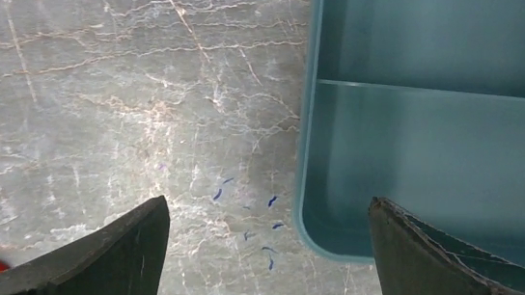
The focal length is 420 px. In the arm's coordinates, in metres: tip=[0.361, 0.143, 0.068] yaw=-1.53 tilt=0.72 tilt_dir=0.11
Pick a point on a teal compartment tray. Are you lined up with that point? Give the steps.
Teal compartment tray: pixel (483, 147)
Where the gripper would land, going straight down: (276, 172)
Offset right in the picture ≈ 0.099 m
Offset up in the picture ≈ 0.013 m
Picture right, in the arm's axes = (cos(yaw), sin(yaw)) = (cos(-1.53), sin(-1.53)) = (0.041, -0.999)
Picture up, in the arm's axes = (-sin(yaw), cos(yaw)) = (0.999, 0.041)
Move = offset right × picture right + offset up × picture up = 0.099 × (0.041, -0.999) + 0.013 × (0.999, 0.041) = (0.017, -0.098) m
New position = tip + move = (0.361, 0.143) + (0.017, -0.098) = (0.378, 0.045) m
Distance to move = √(0.017² + (-0.098)²) = 0.099 m
Lined up (within 0.02 m)? 0.099 ≥ 0.02, so no
